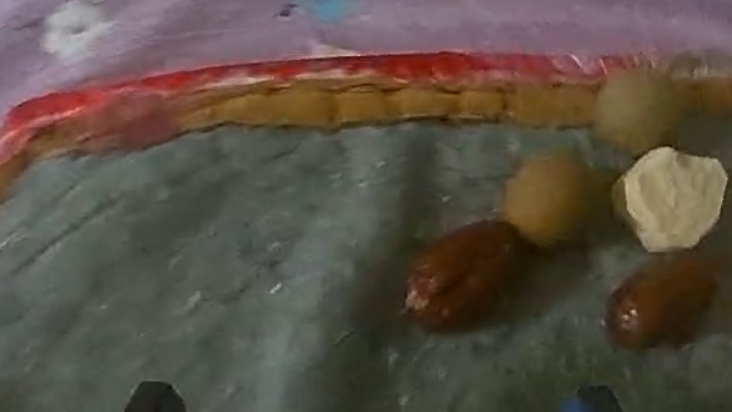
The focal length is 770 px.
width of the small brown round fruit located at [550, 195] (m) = 0.020
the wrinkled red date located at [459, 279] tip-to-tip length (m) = 0.029
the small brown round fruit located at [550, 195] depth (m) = 0.167
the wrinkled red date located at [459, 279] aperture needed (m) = 0.019
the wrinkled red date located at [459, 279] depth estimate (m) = 0.162
